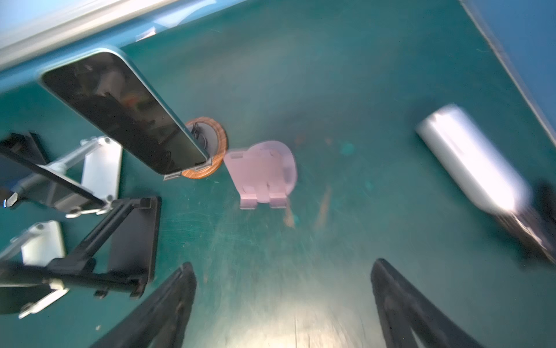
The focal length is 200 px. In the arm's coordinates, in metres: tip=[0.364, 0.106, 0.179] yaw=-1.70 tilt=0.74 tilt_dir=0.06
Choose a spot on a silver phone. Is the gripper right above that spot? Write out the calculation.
Silver phone: at (124, 110)
Going straight down, the gripper lands at: (299, 236)
Gap right in the image ~ -0.148 m
Gap up in the image ~ 0.112 m
Image right, in the arm's axes = (cos(yaw), sin(yaw)) = (cos(-1.70), sin(-1.70)) = (-0.129, -0.992)
Image up, in the arm's axes = (-sin(yaw), cos(yaw)) = (0.992, -0.129)
Move = gap right * image right + gap up * image up = -0.148 * (-0.129, -0.992) + 0.112 * (0.992, -0.129) = (0.130, 0.132) m
New position = tip + move = (0.364, 0.106) + (0.130, 0.132) = (0.494, 0.238) m
Distance to move = sqrt(0.130**2 + 0.132**2) = 0.185 m
Lined up (within 0.02 m)? 0.185 >= 0.02, so no
